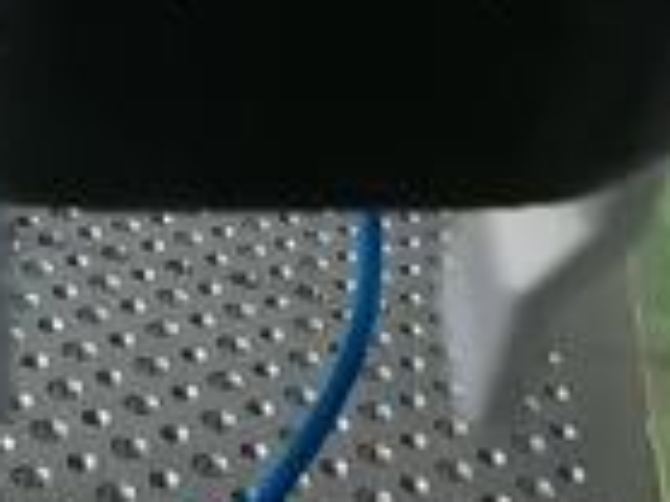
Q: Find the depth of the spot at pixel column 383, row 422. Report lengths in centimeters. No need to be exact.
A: It's about 38 centimeters away.
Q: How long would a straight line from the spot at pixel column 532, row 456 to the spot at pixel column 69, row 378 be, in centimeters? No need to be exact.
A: They're about 12 centimeters apart.
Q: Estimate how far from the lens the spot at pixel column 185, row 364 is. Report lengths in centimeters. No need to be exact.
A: The depth is 39 centimeters.
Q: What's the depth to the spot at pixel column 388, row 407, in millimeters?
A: The camera is 390 millimeters from the spot at pixel column 388, row 407.
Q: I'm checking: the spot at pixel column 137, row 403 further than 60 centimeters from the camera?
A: No
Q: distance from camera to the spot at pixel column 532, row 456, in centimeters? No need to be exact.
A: 38 centimeters, roughly.
